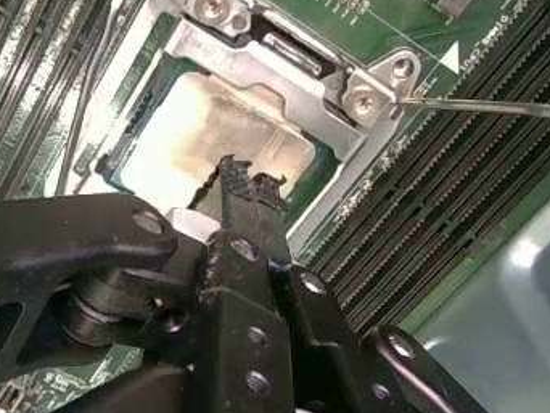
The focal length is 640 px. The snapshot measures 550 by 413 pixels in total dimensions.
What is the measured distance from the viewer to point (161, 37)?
163mm

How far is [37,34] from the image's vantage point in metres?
0.159

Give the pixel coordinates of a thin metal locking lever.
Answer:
(534, 111)

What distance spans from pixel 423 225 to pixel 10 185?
12.2 cm

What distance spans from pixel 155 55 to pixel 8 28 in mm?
38

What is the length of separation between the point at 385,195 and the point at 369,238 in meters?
0.015

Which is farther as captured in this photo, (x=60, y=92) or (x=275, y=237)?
(x=60, y=92)

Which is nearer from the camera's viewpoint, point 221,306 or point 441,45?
point 221,306

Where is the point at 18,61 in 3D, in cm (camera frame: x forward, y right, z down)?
(16.1, -6.7, -3.8)

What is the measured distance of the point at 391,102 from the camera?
17.5 cm

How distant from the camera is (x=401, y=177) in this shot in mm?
189

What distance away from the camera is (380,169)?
0.618 feet

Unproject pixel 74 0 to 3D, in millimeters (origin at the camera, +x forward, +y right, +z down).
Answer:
(156, -50, -51)

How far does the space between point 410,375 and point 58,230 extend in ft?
0.212

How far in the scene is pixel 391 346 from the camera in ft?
0.390

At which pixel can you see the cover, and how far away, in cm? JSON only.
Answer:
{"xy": [280, 50], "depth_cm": 16.4}

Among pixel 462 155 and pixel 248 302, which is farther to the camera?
pixel 462 155

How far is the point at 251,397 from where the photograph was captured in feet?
0.256

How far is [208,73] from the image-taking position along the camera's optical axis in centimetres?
16.4

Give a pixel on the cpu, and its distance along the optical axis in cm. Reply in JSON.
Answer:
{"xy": [219, 126], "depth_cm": 17.0}
